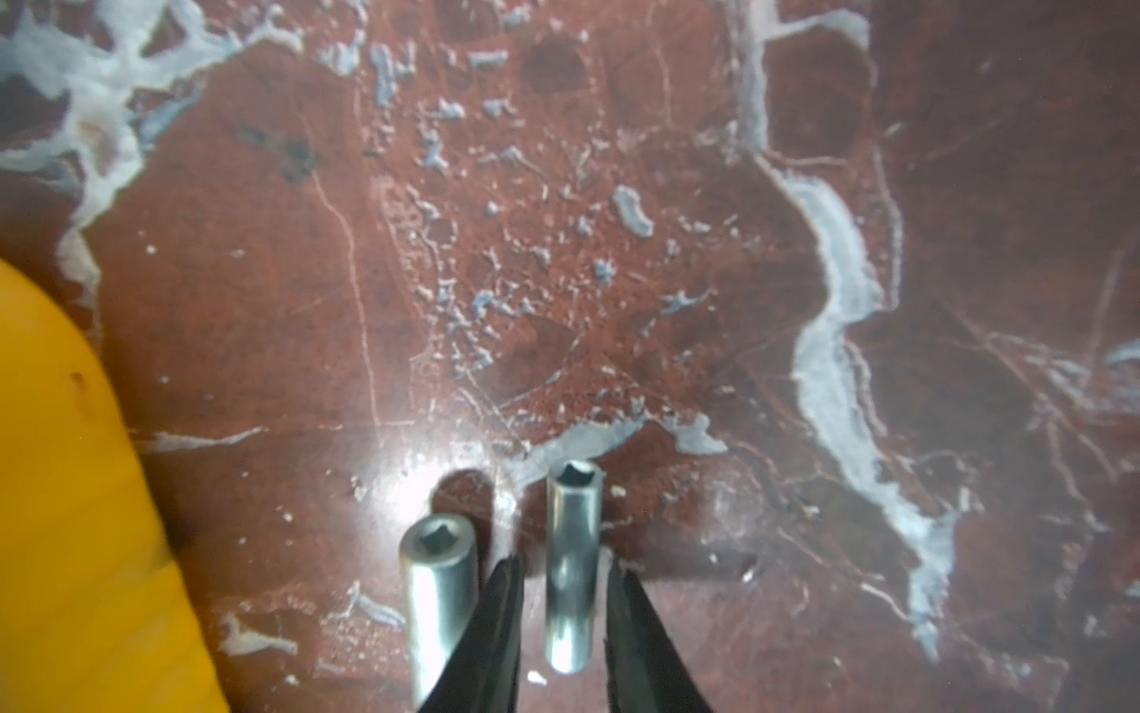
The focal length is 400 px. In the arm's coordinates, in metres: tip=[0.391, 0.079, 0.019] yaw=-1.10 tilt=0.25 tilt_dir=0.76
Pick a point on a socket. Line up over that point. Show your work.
Socket: at (573, 568)
Going straight down, the gripper lands at: (563, 579)
Gap right in the image ≈ 0.003 m
Gap up in the image ≈ 0.008 m
Image right, in the arm's axes = (cos(yaw), sin(yaw)) = (cos(-1.10), sin(-1.10)) = (0.454, -0.891)
Image up, in the arm's axes = (-sin(yaw), cos(yaw)) = (0.891, 0.454)
Move = gap right · image right + gap up · image up = 0.003 · (0.454, -0.891) + 0.008 · (0.891, 0.454) = (0.008, 0.001) m
Goal = tip + move = (0.391, 0.079) + (0.008, 0.001) = (0.399, 0.080) m
Distance to move = √(0.008² + 0.001²) = 0.008 m
Lined up before moving (within 0.02 m)? 0.008 < 0.02, so yes
